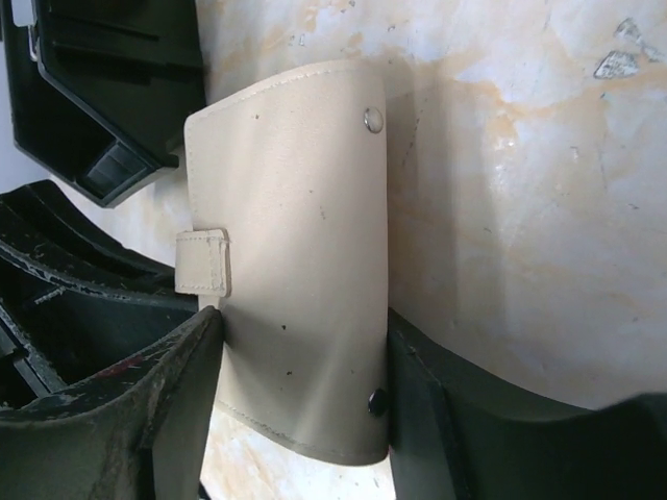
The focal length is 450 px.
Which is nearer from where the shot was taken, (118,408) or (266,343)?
(118,408)

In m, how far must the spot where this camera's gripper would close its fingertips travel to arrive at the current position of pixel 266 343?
0.019

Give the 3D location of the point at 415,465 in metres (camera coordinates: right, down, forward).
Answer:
(0.017, 0.045, 0.095)

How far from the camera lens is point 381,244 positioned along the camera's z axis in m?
0.122

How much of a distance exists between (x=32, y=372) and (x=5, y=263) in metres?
0.037

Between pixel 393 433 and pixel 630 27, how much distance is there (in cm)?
10.7

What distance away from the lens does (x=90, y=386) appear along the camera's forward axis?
8.1 centimetres

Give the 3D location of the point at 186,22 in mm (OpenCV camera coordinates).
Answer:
(-78, -121, 234)

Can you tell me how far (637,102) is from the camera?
0.096 meters

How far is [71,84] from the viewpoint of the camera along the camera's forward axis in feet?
0.610

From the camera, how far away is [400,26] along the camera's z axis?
14.1 cm

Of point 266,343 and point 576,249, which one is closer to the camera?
point 576,249

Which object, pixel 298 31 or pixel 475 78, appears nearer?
pixel 475 78

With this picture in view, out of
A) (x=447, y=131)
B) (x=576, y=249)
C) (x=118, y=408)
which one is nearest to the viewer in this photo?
(x=118, y=408)

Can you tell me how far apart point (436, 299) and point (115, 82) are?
0.568 feet

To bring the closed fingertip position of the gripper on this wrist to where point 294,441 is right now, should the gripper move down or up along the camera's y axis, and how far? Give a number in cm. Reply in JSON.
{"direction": "down", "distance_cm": 3.4}

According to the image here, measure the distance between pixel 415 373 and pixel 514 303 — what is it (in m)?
0.040

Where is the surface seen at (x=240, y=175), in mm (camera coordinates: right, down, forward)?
(-28, -22, 134)

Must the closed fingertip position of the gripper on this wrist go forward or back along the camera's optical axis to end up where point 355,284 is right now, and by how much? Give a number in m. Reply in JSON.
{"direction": "back", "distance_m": 0.030}

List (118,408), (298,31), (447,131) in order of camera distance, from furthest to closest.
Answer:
(298,31)
(447,131)
(118,408)

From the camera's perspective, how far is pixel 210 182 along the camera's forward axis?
14.6 centimetres

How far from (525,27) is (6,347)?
17.8 cm

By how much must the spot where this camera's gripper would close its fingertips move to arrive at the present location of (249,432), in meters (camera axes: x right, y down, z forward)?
(-0.033, 0.074, 0.083)

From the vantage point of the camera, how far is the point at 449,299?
134 millimetres

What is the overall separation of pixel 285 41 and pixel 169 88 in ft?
0.248

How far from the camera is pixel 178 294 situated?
162 mm

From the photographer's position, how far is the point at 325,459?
124 mm
